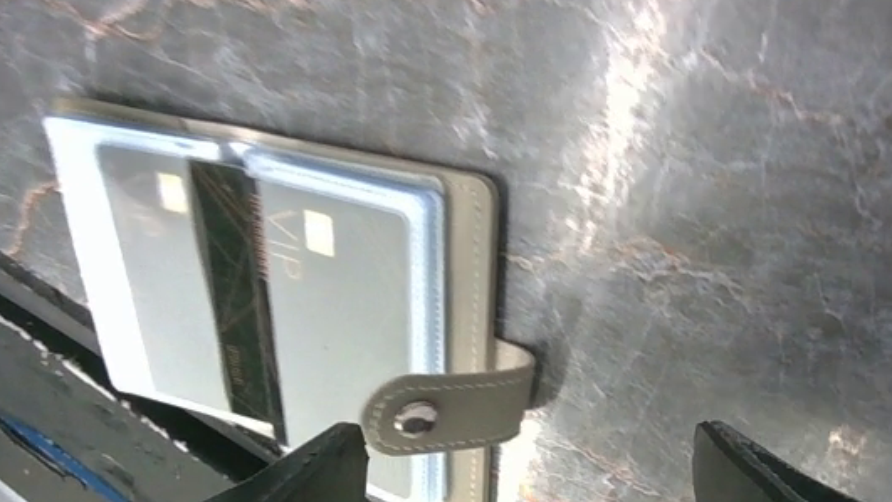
the depth at the grey-tan card holder at pixel 447,413? A rough figure will do. Tell me briefly.
Answer:
Approximately 17 centimetres.
With respect to the gripper, is the grey-tan card holder at pixel 447,413 located on the left or on the right? Tell me briefly.
Answer:
left
